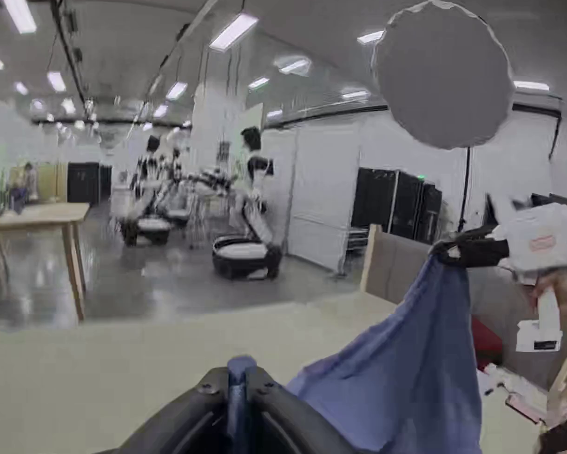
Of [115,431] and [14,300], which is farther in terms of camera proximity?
[14,300]

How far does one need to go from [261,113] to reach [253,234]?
174.5 centimetres

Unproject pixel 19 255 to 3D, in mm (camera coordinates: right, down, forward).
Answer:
(-3442, 272, 2250)

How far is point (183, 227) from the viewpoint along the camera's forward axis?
4.692 m

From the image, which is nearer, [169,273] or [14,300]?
[14,300]

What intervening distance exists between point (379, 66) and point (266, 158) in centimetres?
141.8

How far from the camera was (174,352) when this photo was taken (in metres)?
0.712

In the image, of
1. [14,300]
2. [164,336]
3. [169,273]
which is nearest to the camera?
[164,336]

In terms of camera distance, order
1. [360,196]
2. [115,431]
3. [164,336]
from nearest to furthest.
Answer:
[115,431], [164,336], [360,196]

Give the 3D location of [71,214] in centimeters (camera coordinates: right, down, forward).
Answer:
(-133.1, -11.6, 131.2)

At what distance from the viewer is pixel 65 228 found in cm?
119.6

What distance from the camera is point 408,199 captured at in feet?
14.562

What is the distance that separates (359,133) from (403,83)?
155.2cm

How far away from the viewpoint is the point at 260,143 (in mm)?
2660

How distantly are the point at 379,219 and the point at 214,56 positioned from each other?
5.043 m

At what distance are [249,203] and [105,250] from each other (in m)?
2.144

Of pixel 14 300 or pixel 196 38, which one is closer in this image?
pixel 14 300

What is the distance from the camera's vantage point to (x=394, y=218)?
14.112 ft

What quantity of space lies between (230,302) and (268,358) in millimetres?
1437

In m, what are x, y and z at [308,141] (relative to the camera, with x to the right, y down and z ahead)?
(0.351, -1.125, 3.408)

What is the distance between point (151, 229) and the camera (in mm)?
3282

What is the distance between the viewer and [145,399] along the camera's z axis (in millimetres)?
495

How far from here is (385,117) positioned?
23.874 feet
